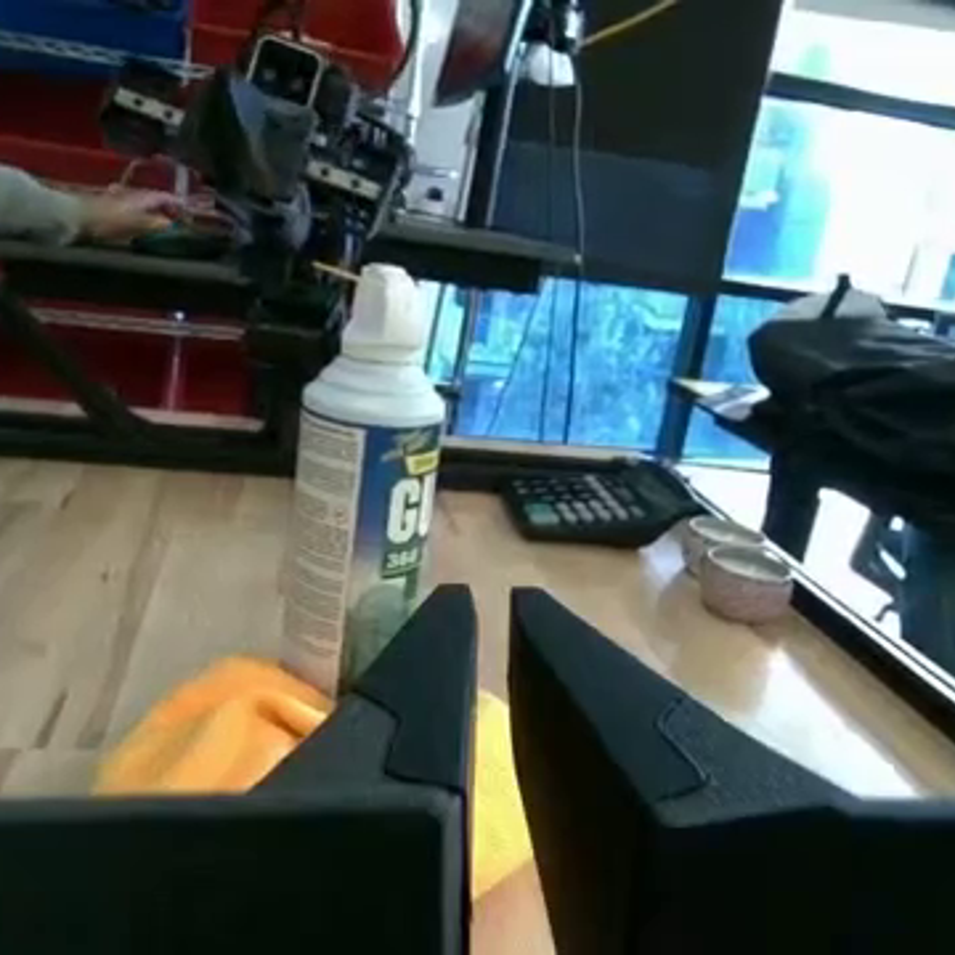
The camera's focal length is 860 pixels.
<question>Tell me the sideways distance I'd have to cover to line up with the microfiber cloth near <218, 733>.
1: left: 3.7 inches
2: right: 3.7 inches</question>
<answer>1</answer>
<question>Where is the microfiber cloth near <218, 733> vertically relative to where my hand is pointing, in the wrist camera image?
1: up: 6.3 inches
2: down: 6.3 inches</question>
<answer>2</answer>
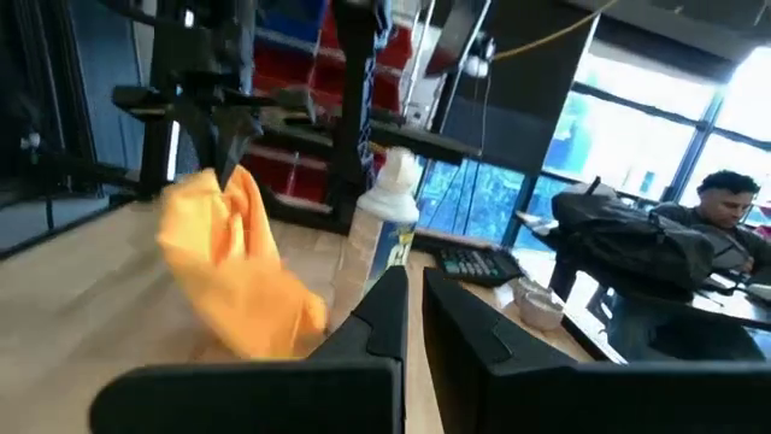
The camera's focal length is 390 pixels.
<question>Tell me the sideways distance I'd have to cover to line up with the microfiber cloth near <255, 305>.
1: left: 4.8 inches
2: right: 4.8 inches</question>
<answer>1</answer>
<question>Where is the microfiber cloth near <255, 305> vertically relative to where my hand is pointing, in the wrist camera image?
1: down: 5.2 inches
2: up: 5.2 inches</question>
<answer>1</answer>
